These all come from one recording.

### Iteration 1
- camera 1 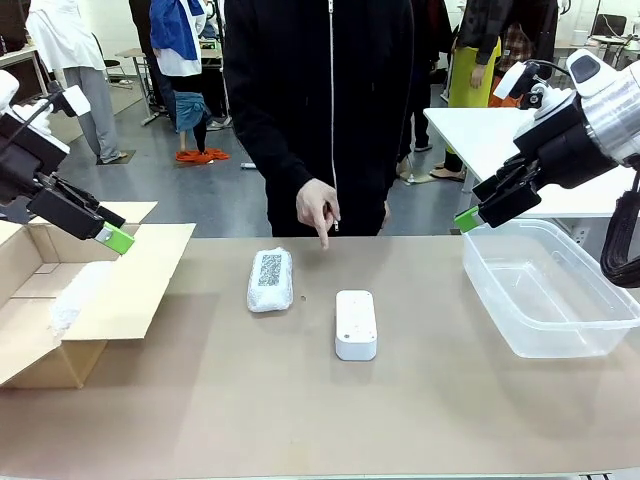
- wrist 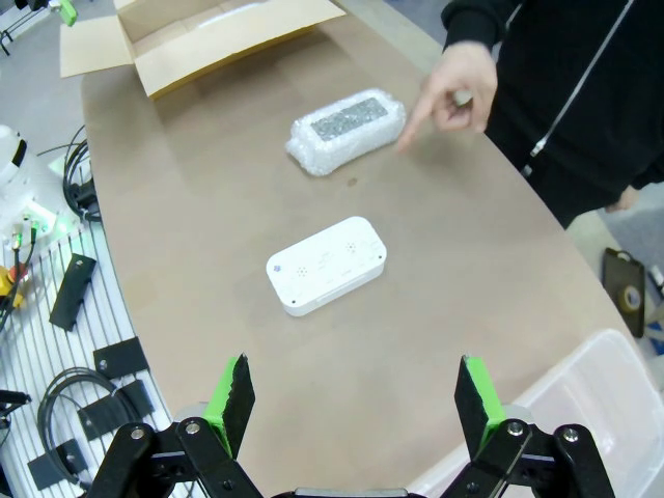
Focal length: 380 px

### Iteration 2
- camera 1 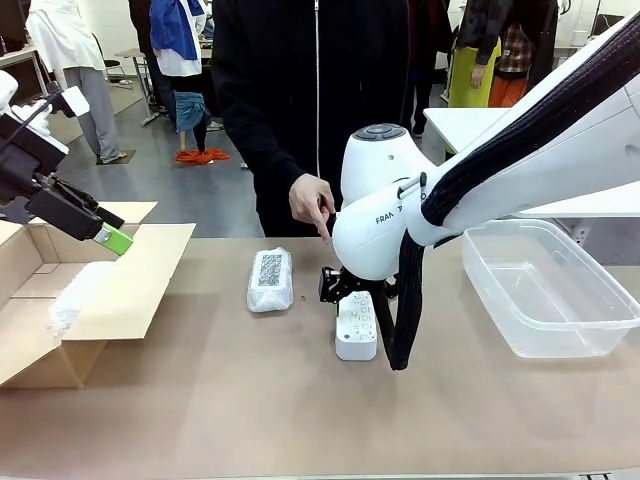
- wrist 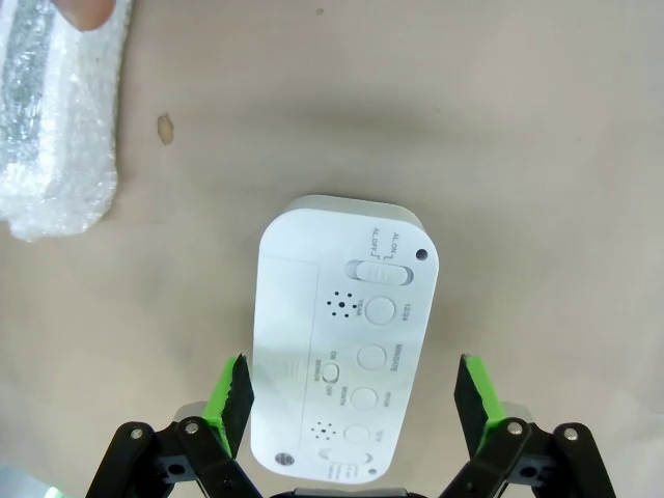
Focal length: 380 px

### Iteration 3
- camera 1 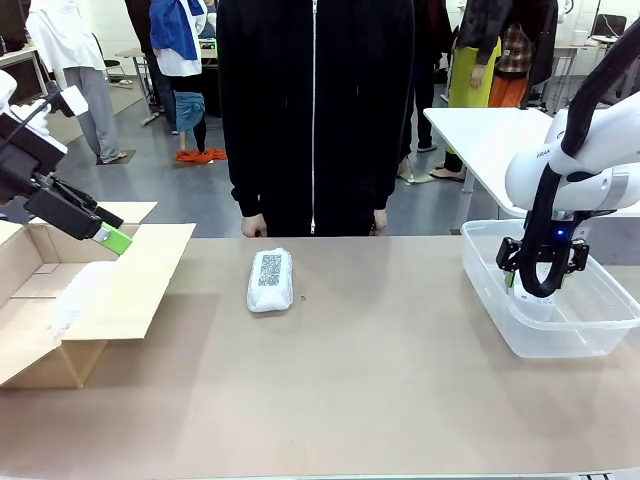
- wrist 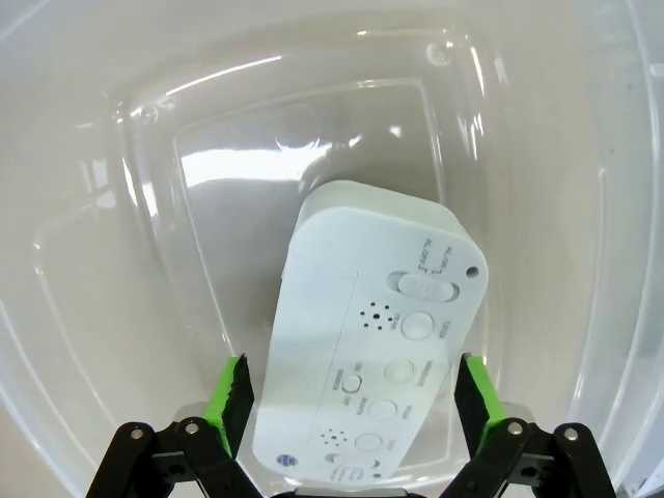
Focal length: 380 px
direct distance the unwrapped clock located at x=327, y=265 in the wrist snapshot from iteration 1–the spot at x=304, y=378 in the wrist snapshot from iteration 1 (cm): 13.7
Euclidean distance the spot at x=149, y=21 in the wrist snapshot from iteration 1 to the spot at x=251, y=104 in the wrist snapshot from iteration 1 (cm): 40.0
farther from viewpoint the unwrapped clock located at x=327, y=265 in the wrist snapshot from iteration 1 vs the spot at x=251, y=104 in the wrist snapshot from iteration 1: spot at x=251, y=104 in the wrist snapshot from iteration 1
